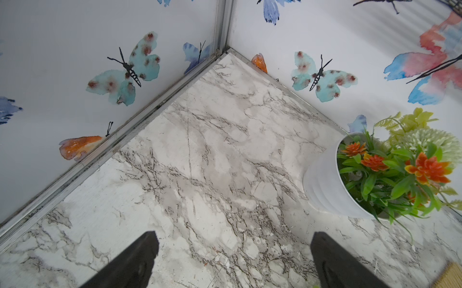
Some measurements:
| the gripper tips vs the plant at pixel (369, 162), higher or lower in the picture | lower |
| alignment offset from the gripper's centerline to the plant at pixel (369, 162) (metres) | right: 0.182 and down: 0.027 |
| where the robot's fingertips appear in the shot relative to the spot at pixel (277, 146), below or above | below |
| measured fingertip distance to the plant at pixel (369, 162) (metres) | 0.220 |
